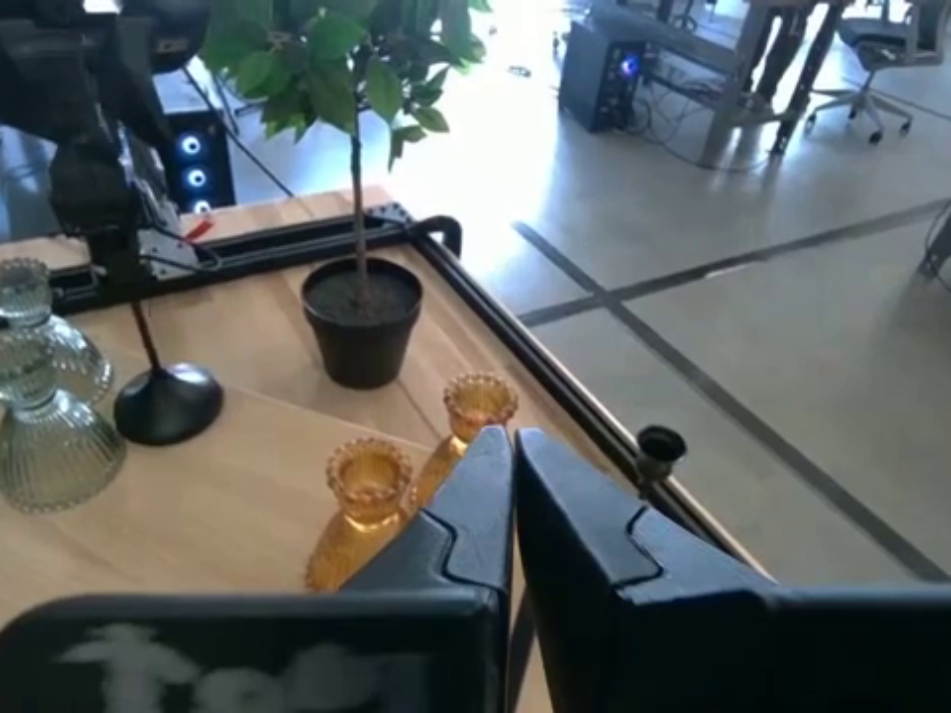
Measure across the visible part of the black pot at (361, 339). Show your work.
Actual size ≈ 9.6 cm
Edge pixels: (313, 327), (414, 320)
Size in pixels = √((414 - 313)² + (327 - 320)²) = 101 px
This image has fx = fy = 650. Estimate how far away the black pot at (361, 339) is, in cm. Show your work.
Depth = focal length × actual size / size in pixels = 650 × 9.6 / 101 = 61.8 cm
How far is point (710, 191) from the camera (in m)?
3.173
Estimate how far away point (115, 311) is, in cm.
73.9
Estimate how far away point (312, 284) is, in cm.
65.9
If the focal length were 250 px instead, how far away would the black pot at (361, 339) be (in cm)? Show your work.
Depth = focal length × actual size / size in pixels = 250 × 9.6 / 101 = 23.8 cm
